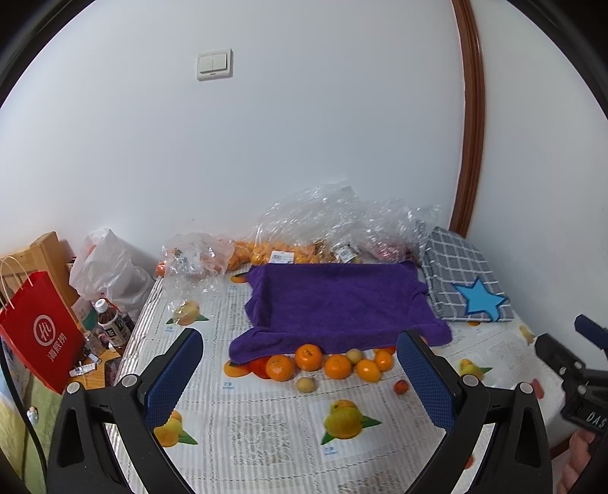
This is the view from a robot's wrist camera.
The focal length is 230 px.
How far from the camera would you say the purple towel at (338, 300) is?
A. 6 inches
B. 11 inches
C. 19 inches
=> C. 19 inches
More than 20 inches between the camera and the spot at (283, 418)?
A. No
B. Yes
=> A. No
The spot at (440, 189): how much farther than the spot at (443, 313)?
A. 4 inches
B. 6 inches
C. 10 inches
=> C. 10 inches
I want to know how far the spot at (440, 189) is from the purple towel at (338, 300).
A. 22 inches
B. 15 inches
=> A. 22 inches
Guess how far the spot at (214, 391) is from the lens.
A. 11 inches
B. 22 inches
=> A. 11 inches
